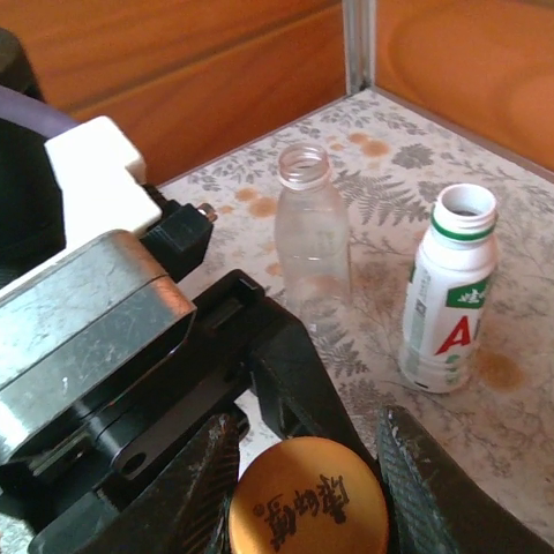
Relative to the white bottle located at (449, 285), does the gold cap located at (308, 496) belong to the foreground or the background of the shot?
the foreground

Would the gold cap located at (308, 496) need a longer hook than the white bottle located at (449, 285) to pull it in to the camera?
no

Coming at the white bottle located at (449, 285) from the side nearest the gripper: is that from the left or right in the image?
left

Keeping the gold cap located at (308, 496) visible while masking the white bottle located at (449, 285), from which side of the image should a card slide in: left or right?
right

